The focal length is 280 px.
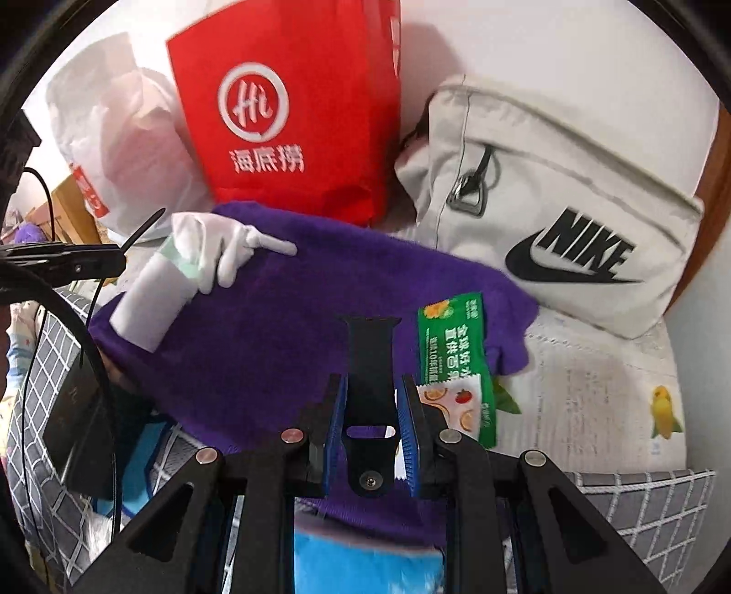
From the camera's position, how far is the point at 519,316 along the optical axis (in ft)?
0.669

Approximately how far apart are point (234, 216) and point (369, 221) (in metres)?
0.159

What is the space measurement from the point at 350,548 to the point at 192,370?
0.186 meters

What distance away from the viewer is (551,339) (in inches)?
8.51

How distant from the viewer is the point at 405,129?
28.2 cm

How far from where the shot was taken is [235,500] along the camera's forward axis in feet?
0.200

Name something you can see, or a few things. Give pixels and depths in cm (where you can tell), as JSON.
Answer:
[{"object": "beige Nike bag", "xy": [549, 205], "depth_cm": 17.7}, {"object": "white glove", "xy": [214, 246], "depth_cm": 24.8}, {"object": "green snack packet", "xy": [445, 347], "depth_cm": 19.4}, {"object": "dark box", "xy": [77, 420]}, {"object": "purple towel", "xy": [274, 329], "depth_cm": 22.6}, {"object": "white roll", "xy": [146, 302], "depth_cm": 18.2}]

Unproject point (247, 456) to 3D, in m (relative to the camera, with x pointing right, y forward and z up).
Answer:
(-0.036, 0.069, -0.043)

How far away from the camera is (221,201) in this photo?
31.6cm

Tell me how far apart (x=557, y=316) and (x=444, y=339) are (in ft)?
0.433

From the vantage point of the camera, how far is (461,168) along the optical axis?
0.681 ft

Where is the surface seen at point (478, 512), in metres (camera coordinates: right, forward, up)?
(0.023, 0.046, -0.044)

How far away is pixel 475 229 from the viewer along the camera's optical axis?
0.215 metres

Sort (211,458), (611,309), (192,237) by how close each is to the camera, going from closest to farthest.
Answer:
(211,458), (611,309), (192,237)

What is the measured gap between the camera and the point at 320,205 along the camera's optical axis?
0.905ft

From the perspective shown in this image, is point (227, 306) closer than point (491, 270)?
No

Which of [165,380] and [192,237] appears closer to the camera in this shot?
[165,380]

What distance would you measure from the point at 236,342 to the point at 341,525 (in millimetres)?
165
